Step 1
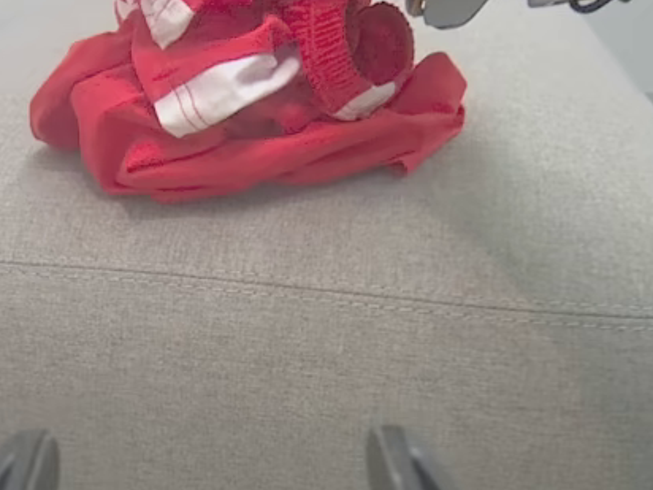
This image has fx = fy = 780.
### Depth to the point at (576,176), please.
400 mm

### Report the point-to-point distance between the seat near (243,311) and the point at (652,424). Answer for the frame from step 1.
178 mm

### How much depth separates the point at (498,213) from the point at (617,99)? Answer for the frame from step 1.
140 mm

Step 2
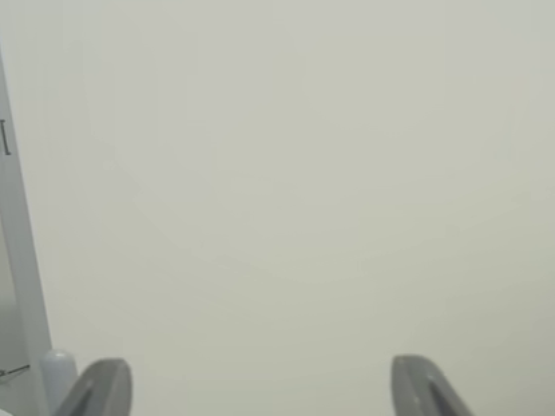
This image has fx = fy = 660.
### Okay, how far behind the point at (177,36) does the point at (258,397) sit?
128 mm

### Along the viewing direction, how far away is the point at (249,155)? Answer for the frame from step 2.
700 mm

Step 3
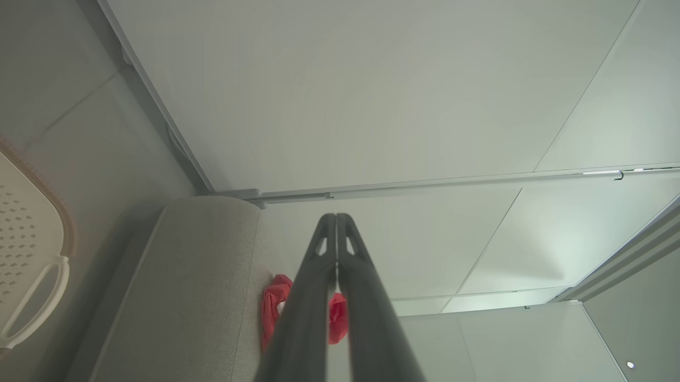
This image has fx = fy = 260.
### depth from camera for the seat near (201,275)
476 mm

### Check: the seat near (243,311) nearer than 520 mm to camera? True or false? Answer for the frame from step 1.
true

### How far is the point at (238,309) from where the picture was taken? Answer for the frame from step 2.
750 mm

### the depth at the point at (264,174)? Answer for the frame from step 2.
708 mm

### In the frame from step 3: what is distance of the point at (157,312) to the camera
424 mm

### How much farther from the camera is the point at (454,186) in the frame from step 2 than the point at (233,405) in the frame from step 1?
400 mm

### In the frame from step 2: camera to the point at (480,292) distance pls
775 mm

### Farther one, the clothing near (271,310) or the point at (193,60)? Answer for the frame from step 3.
the point at (193,60)

